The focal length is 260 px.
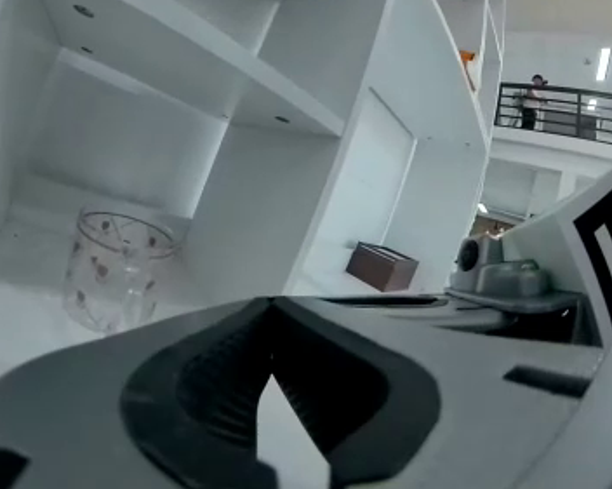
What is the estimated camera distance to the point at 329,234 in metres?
0.717

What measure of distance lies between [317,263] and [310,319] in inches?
23.78

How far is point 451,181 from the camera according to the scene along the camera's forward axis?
817 millimetres

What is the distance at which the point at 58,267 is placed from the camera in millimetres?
220

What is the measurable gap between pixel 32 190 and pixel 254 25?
1.382 ft

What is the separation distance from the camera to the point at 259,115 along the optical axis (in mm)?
245

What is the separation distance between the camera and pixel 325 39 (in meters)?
0.249

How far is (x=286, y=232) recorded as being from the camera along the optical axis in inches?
10.24

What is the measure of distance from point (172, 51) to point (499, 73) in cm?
102.7

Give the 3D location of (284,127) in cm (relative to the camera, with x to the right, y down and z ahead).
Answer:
(-2.2, -12.6, 26.4)

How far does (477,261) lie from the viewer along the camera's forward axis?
140 millimetres

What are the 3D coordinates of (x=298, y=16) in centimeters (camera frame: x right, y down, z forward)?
(0.0, -32.2, 28.5)

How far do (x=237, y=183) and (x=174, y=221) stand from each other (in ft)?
0.439

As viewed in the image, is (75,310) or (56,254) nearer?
(75,310)

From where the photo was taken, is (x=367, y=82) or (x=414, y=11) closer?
(x=367, y=82)

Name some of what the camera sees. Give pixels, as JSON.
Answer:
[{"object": "cup", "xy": [119, 265]}]

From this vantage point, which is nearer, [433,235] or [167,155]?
[167,155]

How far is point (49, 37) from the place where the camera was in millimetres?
115
